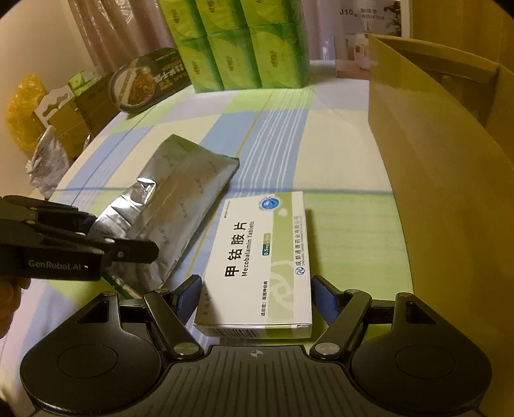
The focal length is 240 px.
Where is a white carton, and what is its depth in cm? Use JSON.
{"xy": [256, 293], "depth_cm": 12.8}
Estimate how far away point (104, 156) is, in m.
0.398
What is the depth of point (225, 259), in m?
0.148
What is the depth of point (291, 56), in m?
0.338
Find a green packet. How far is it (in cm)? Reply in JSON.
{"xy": [195, 51], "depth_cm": 38.1}
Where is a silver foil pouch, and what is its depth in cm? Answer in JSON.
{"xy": [182, 178], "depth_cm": 22.8}
